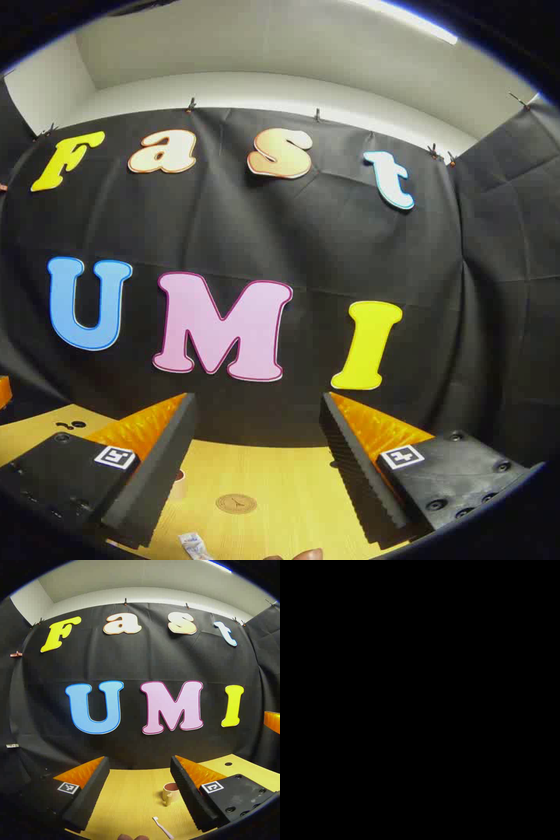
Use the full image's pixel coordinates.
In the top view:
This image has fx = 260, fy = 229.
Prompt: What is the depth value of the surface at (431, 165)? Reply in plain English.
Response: It's roughly 82.6 cm from the lens.

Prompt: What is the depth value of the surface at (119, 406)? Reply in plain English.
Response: It's roughly 59.7 cm from the lens.

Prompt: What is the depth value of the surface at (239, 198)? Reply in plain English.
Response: It's roughly 70.4 cm from the lens.

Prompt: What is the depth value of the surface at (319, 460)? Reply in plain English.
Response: It's roughly 57.5 cm from the lens.

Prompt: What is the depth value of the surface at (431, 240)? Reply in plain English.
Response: It's roughly 74.8 cm from the lens.

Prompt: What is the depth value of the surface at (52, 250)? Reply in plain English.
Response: It's roughly 58.2 cm from the lens.

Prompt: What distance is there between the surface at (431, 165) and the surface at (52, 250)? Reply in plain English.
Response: Somewhere around 151.6 cm.

